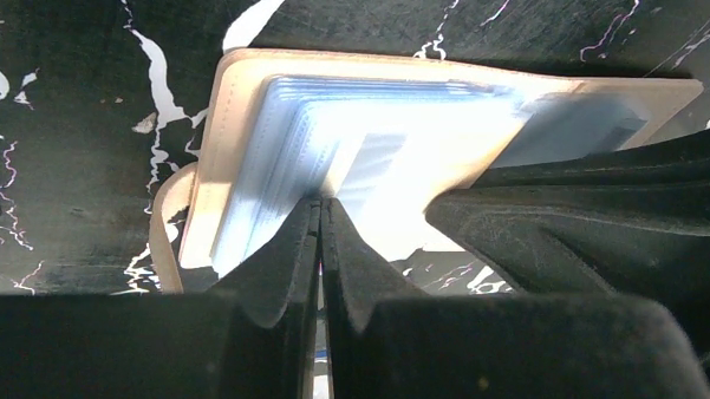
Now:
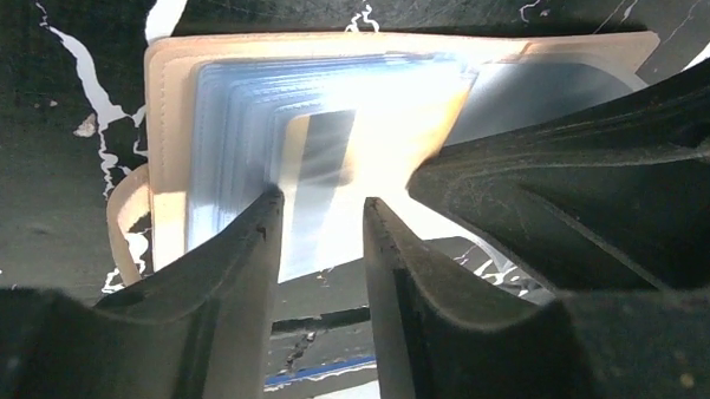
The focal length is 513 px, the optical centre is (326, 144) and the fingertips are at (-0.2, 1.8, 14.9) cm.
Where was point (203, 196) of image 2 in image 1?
[248, 197]
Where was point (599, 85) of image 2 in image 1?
[637, 126]
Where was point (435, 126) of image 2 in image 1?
[475, 159]
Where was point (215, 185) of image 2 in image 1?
[262, 188]
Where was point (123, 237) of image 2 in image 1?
[163, 227]
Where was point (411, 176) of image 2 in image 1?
[432, 201]
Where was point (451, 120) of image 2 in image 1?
[493, 155]
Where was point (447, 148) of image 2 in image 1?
[478, 180]
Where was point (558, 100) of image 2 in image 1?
[595, 138]
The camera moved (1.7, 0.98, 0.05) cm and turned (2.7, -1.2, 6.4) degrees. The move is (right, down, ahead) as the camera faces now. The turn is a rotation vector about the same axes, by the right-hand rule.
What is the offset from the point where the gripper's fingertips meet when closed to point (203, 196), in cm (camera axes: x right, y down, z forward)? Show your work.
Same point in image 1: (248, 197)
Lens distortion: small
With the camera's turn undone = (248, 197) rotated by (-2.7, 1.2, -6.4) degrees = (266, 229)
Disparity in x = 266 - 203 = 63 px
Pixels from centre = 266 - 326 = -60 px
Depth = (focal length * move right - pixels from centre * move ahead) / disparity = (513 * 1.7 - (-60) * 0.05) / 63 = (872.1 - (-3)) / 63 = 875.1 / 63 = 13.9 cm
Right of the camera = (x - centre x) * depth / focal length = (203 - 326) * 13.9 / 513 = -3.3 cm
Down from the camera = (y - centre y) * depth / focal length = (196 - 144) * 13.9 / 513 = 1.4 cm
From the fingertips = (right, down, depth) - fingertips = (-3.3, 1.4, 13.9) - (-0.2, 1.8, 14.9) = (-3.1, -0.4, -1.0) cm
Is that point where the fingertips would close? maybe
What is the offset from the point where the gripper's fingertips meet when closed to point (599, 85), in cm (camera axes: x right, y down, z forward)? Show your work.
Same point in image 1: (637, 126)
Lens distortion: small
With the camera's turn undone = (637, 126) rotated by (-2.7, 1.2, -6.4) degrees = (649, 115)
Disparity in x = 649 - 599 = 50 px
Pixels from centre = 649 - 326 = 323 px
Depth = (focal length * move right - pixels from centre * move ahead) / disparity = (513 * 1.7 - 323 * 0.05) / 50 = (872.1 - 16.15) / 50 = 855.95 / 50 = 17.1 cm
Right of the camera = (x - centre x) * depth / focal length = (599 - 326) * 17.1 / 513 = 9.1 cm
Down from the camera = (y - centre y) * depth / focal length = (85 - 144) * 17.1 / 513 = -2.0 cm
From the fingertips = (right, down, depth) - fingertips = (9.1, -2.0, 17.1) - (-0.2, 1.8, 14.9) = (9.3, -3.8, 2.2) cm
Is that point where the fingertips would close? no
